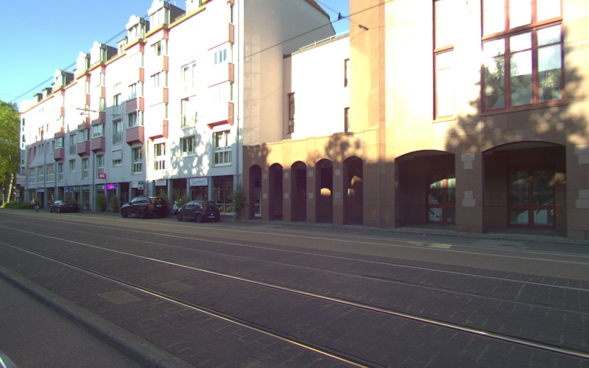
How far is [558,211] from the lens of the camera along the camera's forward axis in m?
15.7

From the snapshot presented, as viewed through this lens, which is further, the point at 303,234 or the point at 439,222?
the point at 439,222

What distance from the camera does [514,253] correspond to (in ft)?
30.2

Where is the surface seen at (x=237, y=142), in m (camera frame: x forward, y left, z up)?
(23.87, 3.96, 2.80)

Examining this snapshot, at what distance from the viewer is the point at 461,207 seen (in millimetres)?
15159

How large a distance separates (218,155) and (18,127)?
2376 inches

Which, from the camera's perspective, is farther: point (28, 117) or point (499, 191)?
point (28, 117)

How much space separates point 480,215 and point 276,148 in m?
11.7

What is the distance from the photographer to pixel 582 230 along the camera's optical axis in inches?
503

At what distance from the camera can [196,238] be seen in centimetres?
1047

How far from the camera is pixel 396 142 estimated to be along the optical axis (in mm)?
16927

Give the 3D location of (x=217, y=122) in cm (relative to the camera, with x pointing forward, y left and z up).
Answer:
(2533, 565, 439)

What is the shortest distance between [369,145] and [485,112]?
5.18 m

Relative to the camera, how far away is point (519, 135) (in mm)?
13971

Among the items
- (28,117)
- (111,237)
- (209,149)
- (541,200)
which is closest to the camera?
(111,237)

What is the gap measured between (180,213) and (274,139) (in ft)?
27.8

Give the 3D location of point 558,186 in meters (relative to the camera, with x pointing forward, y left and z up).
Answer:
(15.68, -11.39, -0.11)

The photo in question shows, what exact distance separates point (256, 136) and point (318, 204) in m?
7.68

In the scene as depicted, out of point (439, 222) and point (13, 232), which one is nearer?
point (13, 232)

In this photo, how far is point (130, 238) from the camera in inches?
413

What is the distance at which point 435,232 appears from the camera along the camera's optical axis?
15.0 meters

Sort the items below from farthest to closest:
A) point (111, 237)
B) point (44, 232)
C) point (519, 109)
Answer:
point (519, 109), point (44, 232), point (111, 237)

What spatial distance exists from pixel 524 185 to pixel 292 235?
11.6m
